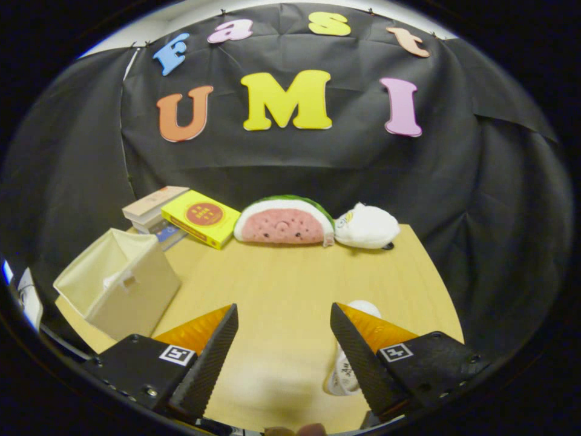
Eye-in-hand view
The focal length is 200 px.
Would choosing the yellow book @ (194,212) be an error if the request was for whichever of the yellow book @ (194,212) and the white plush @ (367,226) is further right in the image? Yes
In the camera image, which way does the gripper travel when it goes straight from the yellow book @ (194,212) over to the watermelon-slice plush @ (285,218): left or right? Right
